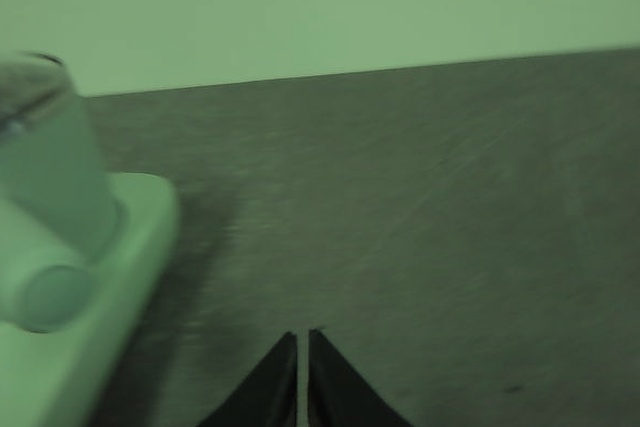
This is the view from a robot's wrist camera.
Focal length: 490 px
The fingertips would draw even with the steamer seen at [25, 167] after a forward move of 5 inches.
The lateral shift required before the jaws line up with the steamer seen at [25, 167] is 5 inches left.
